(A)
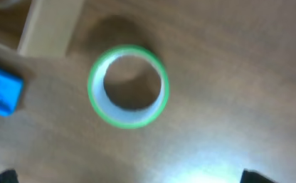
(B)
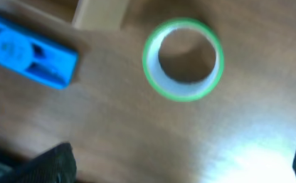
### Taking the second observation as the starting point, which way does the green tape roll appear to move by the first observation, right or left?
left

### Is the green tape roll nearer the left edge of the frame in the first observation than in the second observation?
yes

